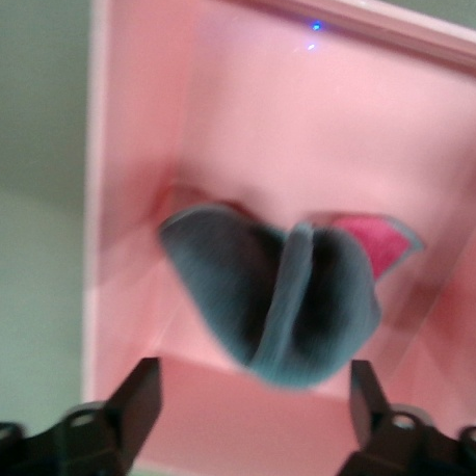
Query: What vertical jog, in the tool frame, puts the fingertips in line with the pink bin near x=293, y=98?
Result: Up: 133 mm
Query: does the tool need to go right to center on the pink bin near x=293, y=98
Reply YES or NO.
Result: YES
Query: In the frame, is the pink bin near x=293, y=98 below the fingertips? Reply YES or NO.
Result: NO
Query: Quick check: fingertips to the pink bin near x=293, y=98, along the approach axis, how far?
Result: Approximately 112 mm
